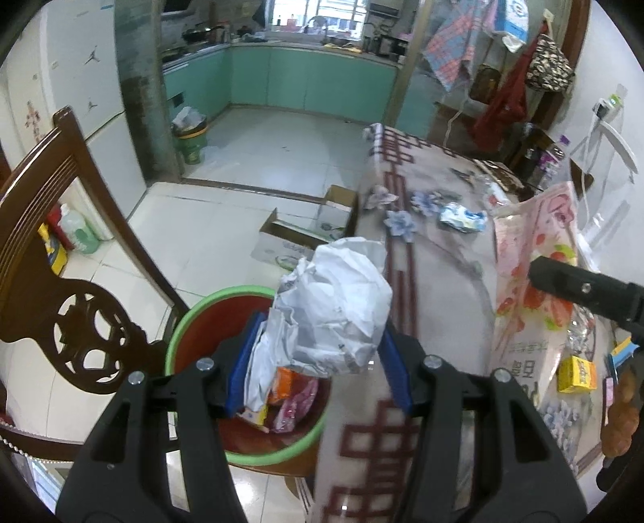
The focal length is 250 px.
Point to the crumpled white paper ball.
[338, 305]
Locate an open cardboard box and estimate the distance from the camera (centimeters).
[304, 234], 107.9 cm
